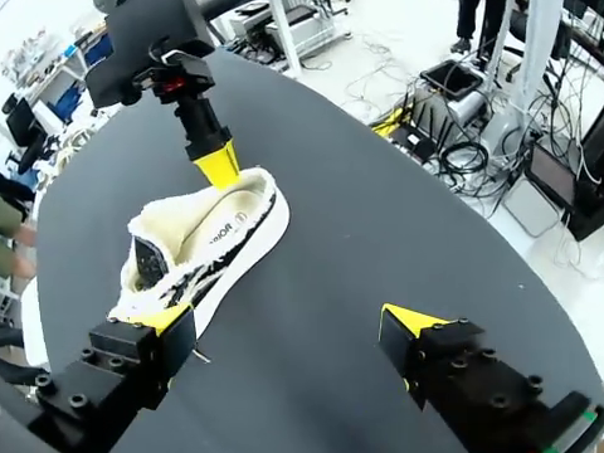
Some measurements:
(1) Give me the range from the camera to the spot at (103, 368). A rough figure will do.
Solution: approximately 5 centimeters
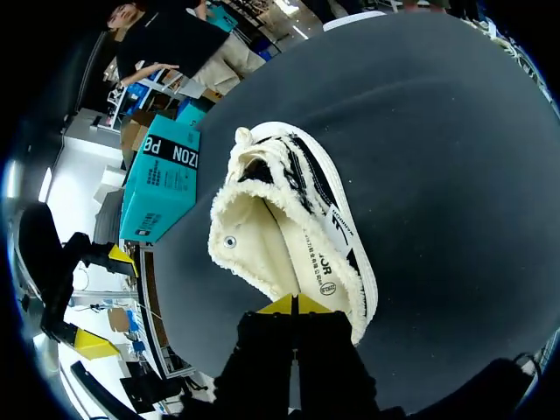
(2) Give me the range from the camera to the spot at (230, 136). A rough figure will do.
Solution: approximately 32 centimeters
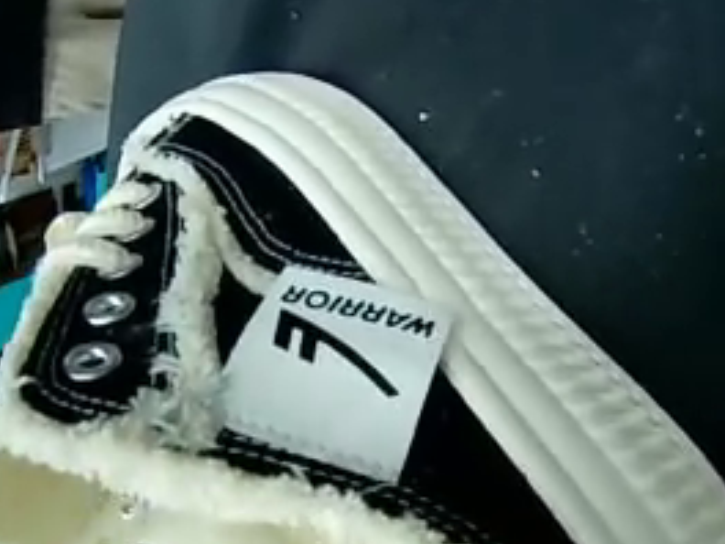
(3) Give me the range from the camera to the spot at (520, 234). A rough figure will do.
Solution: approximately 12 centimeters
